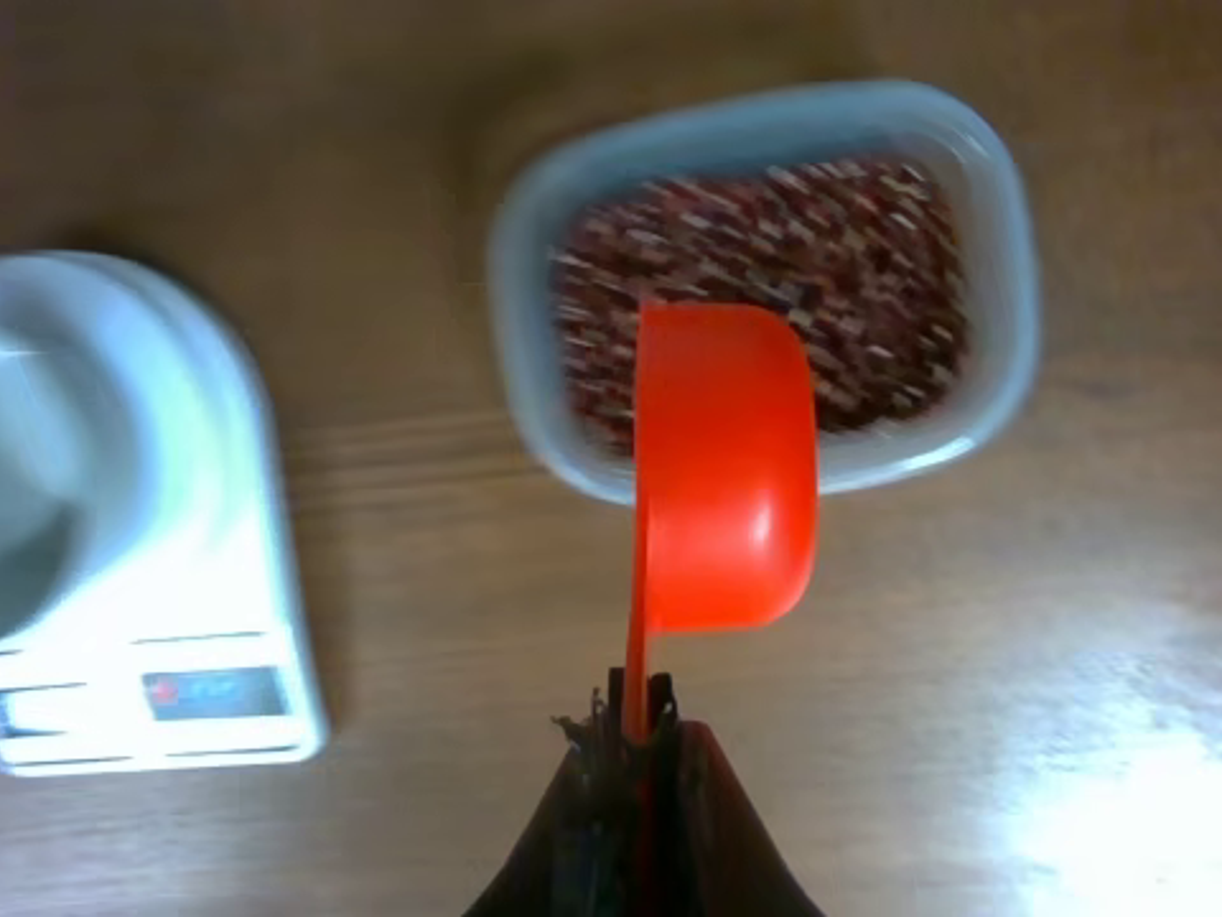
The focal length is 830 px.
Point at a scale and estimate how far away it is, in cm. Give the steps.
Location: (154, 678)
Endpoints: (100, 255), (146, 768)
Apparent size = √((146 − 100)² + (768 − 255)²) = 515 px
Real size ≈ 22.0 cm
Distance = focal length × real size / apparent size = 830 × 22.0 / 515 = 35.5 cm
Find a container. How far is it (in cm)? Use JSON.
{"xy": [884, 115], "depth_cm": 24.3}
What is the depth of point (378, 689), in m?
0.362
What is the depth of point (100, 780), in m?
0.383
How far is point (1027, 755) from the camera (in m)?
0.334
